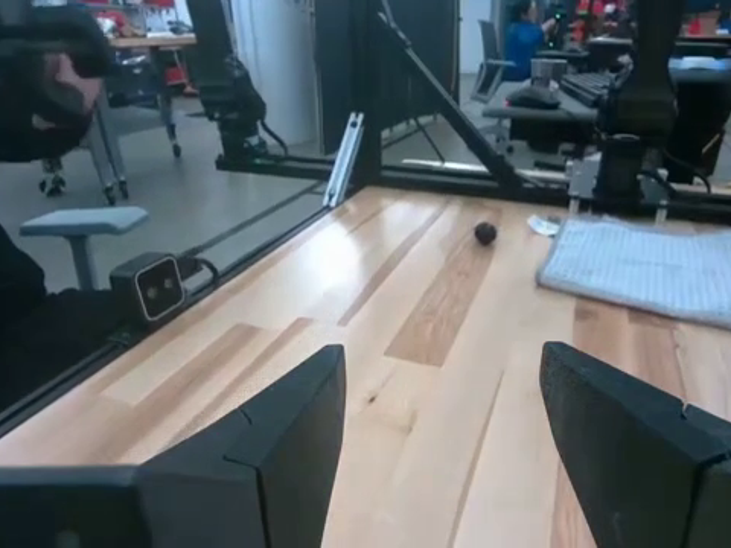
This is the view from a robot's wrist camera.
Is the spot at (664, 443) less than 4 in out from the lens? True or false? True
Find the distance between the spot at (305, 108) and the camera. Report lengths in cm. Around 386.8 cm
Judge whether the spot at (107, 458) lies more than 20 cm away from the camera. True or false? True
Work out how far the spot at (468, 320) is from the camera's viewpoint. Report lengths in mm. Around 415 mm
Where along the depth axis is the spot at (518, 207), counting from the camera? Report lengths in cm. Around 66.5 cm
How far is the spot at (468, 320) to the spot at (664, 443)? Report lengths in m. Around 0.357 m
